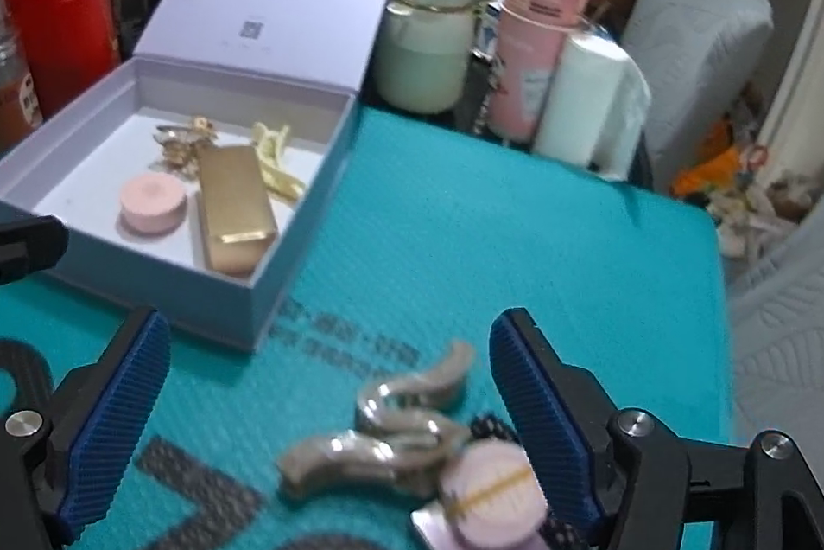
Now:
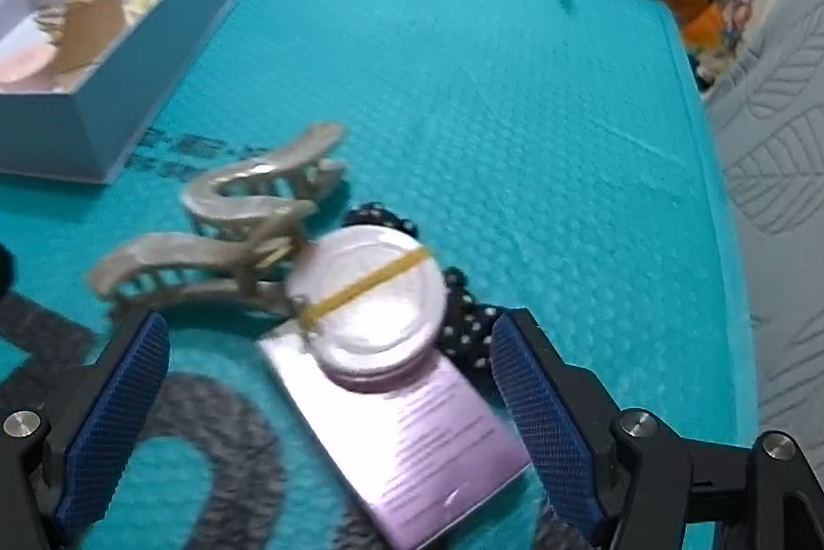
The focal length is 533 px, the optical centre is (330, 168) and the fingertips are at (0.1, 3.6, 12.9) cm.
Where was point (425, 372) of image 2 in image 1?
[529, 547]
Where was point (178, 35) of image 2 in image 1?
[315, 207]
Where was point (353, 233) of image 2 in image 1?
[487, 445]
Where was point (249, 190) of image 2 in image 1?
[409, 402]
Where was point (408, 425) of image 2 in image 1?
out of view
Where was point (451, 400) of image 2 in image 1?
out of view
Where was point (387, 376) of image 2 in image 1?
out of view
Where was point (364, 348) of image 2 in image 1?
[492, 530]
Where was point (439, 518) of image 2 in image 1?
out of view
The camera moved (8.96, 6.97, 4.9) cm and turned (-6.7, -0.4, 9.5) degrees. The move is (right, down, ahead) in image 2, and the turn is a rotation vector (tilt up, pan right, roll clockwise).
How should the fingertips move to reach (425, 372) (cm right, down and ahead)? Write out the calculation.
Same point in image 1: (529, 547)
Lens distortion: too large to triangulate
Depth by eye: about 16.2 cm
Right of the camera: about 3.1 cm
Down from the camera: about 6.6 cm
Offset = (right, down, depth) - fingertips = (3.1, 6.6, 16.2) - (0.1, 3.6, 12.9) = (3.0, 3.0, 3.3) cm
Is that point where the fingertips would close? no
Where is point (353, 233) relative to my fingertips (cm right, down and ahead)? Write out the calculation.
Same point in image 1: (487, 445)
Lens distortion: too large to triangulate
Depth by eye: about 18.6 cm
Right of the camera = (x - centre x) * depth / focal length = (353 - 330) * 18.6 / 533 = 0.8 cm
Down from the camera = (y - centre y) * depth / focal length = (233 - 168) * 18.6 / 533 = 2.3 cm
Offset = (right, down, depth) - fingertips = (0.8, 2.3, 18.6) - (0.1, 3.6, 12.9) = (0.7, -1.3, 5.7) cm
Is that point where the fingertips would close? no
